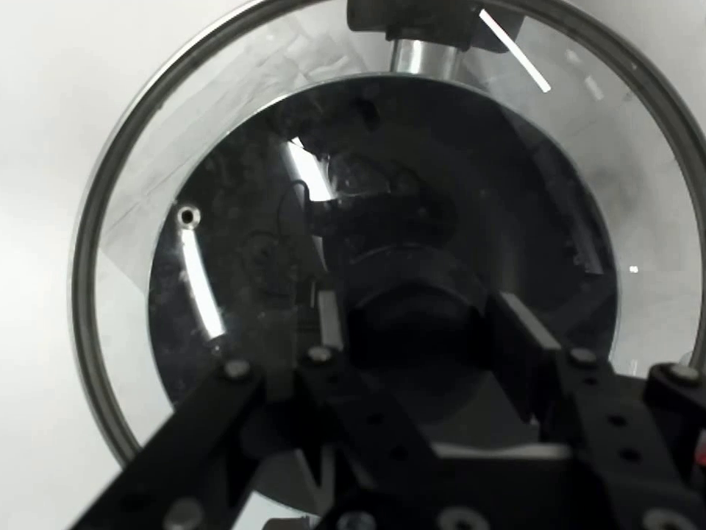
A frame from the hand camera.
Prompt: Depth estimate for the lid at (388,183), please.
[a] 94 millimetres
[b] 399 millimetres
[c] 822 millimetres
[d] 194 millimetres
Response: [d]

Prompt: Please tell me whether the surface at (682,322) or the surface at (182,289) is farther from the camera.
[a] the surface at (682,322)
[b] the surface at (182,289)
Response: [a]

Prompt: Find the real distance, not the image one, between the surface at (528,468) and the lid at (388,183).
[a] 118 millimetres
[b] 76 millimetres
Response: [a]

